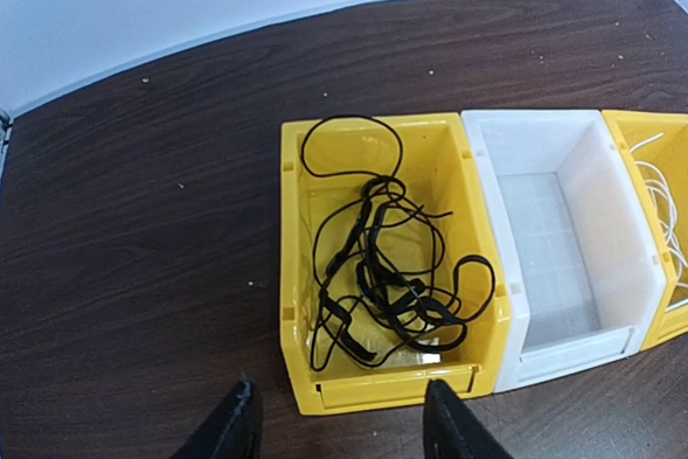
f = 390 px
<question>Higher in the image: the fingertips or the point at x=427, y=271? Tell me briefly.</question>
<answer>In the image, the point at x=427, y=271 appears higher than the fingertips.</answer>
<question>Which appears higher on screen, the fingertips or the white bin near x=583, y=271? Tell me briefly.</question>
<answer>In the picture, the white bin near x=583, y=271 appears higher than the fingertips.</answer>
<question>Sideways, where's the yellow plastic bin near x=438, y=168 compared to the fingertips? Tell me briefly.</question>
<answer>Estimate: 2.7in to the right.</answer>
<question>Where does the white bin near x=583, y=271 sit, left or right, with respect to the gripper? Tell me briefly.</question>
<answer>The answer is right.</answer>
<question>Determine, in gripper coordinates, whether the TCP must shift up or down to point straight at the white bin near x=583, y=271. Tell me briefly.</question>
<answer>Move down.</answer>
